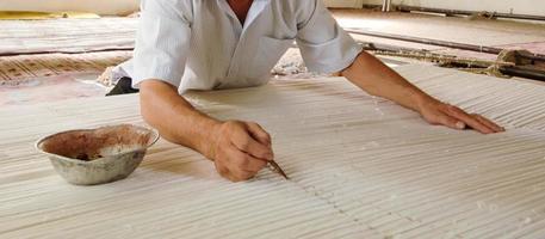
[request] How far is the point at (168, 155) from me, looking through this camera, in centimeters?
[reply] 141.3
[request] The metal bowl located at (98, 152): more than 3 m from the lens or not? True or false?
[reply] false
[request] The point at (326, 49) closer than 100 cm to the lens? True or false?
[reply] false
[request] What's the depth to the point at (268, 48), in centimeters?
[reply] 184.6
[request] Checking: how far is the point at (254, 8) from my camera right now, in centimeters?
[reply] 170.1
